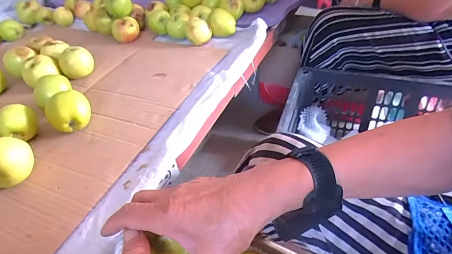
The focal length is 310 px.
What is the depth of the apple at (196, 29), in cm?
70.0
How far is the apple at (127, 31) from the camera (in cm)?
74.5
